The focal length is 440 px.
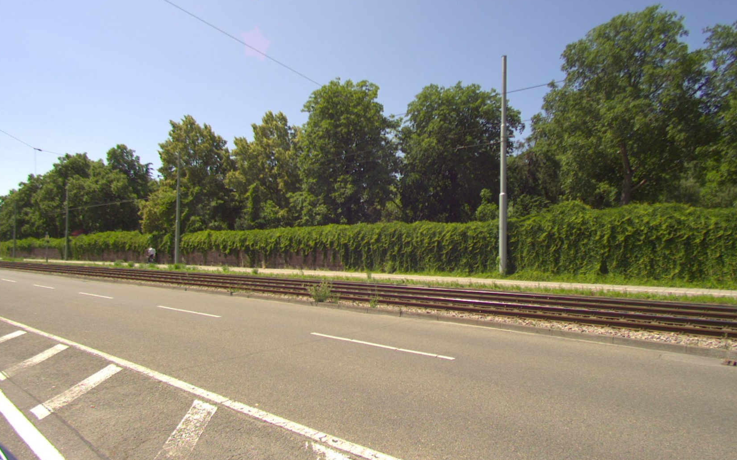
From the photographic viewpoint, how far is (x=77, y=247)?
5805 centimetres

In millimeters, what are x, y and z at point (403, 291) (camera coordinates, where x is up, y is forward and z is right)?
(-2178, 16064, 1267)

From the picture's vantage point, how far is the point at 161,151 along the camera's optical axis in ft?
154

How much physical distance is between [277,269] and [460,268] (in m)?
14.9

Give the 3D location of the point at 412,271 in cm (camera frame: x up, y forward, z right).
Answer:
(-224, 2472, 247)

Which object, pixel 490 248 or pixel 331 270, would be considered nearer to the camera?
pixel 490 248

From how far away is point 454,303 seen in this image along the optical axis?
13018mm

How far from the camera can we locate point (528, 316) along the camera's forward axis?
33.7 feet

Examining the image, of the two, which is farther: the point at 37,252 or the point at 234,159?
the point at 37,252

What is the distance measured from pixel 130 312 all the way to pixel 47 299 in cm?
538

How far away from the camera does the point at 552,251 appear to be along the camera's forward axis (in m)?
20.1

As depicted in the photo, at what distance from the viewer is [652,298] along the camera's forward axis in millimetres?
13448

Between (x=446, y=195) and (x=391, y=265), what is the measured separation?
31.0 ft

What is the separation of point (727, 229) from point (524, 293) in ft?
25.5

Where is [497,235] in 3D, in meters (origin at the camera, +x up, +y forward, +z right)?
(-0.28, 21.76, 6.27)

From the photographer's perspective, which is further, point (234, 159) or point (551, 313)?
point (234, 159)

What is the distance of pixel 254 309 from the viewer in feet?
38.0

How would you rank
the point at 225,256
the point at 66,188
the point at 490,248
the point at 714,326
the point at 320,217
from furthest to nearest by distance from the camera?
the point at 66,188
the point at 225,256
the point at 320,217
the point at 490,248
the point at 714,326

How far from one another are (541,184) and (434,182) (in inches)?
560

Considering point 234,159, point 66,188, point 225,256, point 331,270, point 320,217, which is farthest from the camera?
point 66,188

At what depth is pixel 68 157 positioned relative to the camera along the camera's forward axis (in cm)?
7137

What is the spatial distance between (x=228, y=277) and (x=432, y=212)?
1521cm

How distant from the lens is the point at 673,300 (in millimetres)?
13148
